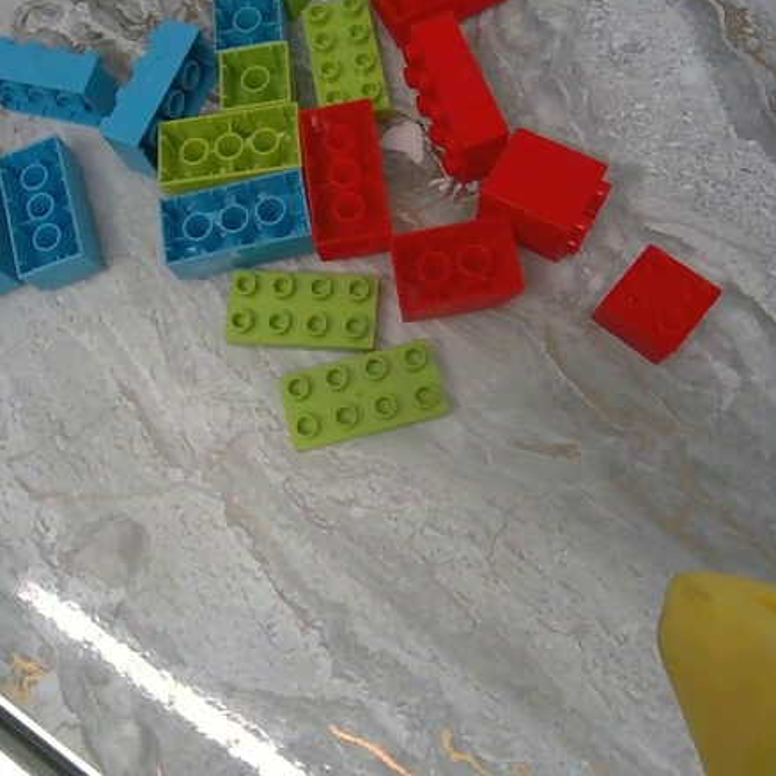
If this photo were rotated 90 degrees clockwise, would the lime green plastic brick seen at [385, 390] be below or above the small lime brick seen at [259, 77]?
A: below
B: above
A: below
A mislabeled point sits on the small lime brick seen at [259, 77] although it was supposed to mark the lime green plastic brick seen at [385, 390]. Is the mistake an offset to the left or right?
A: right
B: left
B: left
